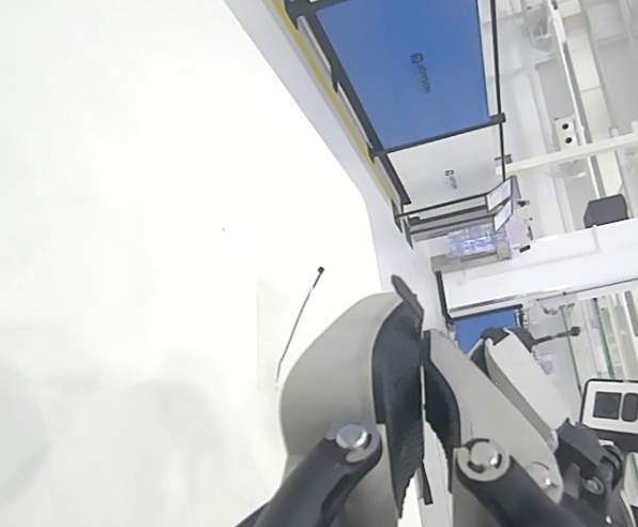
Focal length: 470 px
- i need the depth for the spot at <470, 288>
In meters, please. Round it.
- That's 3.4 m.
- i need the depth for the spot at <404, 165>
In meters, please. Round it.
- That's 2.8 m.
- i need the depth for the spot at <411, 100>
In meters, please. Round it.
- That's 2.4 m.
- i need the depth for the spot at <389, 227>
In meters, please. Round it.
- That's 2.9 m.
- i need the depth for the spot at <617, 162>
In meters, please. Round it.
- That's 4.2 m.
- i need the depth for the spot at <357, 58>
In meters, please. Round it.
- That's 2.2 m.
